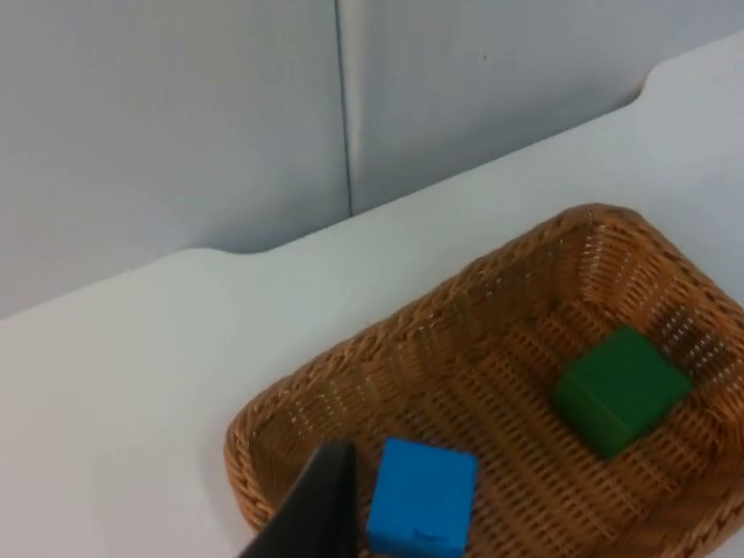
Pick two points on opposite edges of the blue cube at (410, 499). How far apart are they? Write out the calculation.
True size ≈ 5.0 cm
Edges: (373, 493), (471, 511)
Size in pixels = √((471 - 373)² + (511 - 493)²) = 100 px
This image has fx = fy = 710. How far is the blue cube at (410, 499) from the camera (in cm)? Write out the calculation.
Distance = focal length · true size / size in pixels = 710 · 5.0 / 100 = 35.5 cm
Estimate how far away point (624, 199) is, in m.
0.545
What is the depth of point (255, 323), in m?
0.490
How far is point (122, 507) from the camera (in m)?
0.426
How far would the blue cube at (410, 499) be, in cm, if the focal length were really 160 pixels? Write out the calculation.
Distance = focal length · true size / size in pixels = 160 · 5.0 / 100 = 8.0 cm
